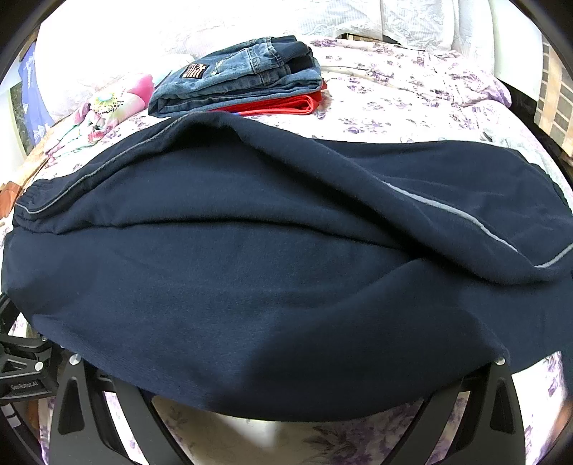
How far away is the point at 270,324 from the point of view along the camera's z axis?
0.285ft

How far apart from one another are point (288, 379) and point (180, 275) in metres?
0.08

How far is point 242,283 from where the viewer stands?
11.0 centimetres

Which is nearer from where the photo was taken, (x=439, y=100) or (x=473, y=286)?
(x=473, y=286)

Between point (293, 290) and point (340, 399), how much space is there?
0.06 metres

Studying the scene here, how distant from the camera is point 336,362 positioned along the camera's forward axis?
71mm

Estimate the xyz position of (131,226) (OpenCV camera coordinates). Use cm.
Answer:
(-12.4, -1.3, 14.3)

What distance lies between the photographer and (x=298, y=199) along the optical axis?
12.8 cm

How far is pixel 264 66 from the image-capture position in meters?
0.21

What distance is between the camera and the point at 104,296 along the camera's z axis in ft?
0.32

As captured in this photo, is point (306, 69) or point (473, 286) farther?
point (306, 69)

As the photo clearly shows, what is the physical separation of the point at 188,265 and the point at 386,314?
0.352 ft

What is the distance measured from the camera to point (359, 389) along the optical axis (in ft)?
0.21

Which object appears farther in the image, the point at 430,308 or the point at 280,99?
the point at 280,99

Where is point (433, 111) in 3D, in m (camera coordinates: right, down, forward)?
(0.266, -0.241, 0.284)

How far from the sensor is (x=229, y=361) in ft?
0.24

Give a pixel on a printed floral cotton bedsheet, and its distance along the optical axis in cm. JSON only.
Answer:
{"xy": [412, 100], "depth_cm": 30.8}

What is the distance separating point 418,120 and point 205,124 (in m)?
0.30
